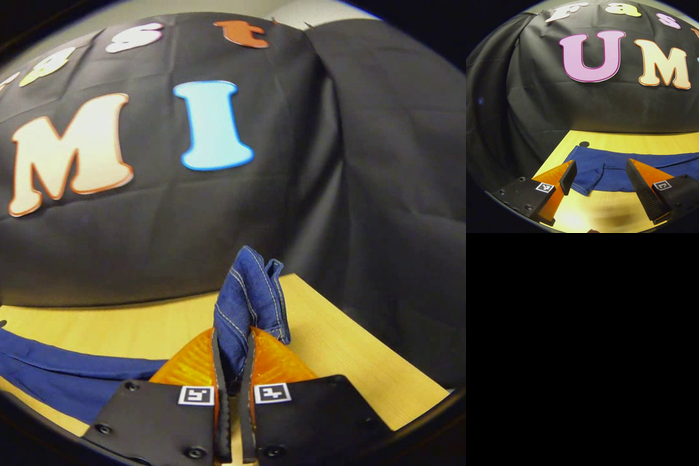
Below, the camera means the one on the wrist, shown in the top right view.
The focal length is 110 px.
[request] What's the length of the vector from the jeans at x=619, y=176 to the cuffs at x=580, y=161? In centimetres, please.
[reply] 17.7 centimeters
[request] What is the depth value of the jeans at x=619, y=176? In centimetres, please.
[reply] 28.7 centimeters
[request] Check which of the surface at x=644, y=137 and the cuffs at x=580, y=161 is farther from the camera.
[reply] the surface at x=644, y=137
